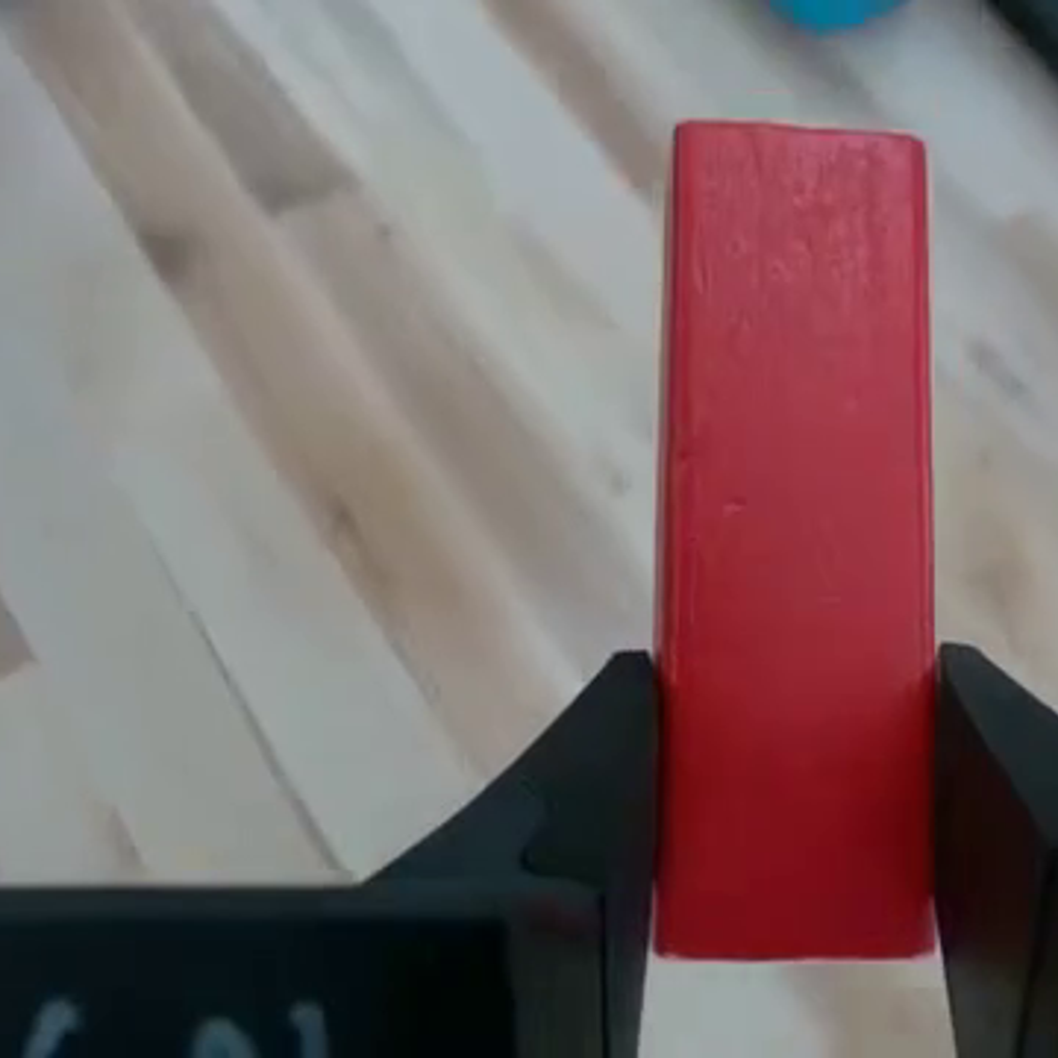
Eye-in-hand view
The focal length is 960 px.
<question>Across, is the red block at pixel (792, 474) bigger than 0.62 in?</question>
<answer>Yes</answer>
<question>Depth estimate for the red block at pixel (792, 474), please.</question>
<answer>3.9 in</answer>
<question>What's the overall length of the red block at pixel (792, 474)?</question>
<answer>3.4 in</answer>
